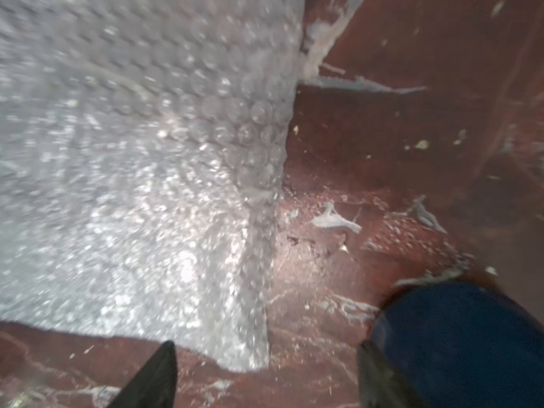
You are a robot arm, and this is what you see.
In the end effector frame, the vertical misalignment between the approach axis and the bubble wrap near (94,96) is 74 mm up.
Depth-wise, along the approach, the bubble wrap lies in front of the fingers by 74 mm.
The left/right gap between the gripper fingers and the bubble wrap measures 85 mm to the left.
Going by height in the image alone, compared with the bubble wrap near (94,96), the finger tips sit lower.
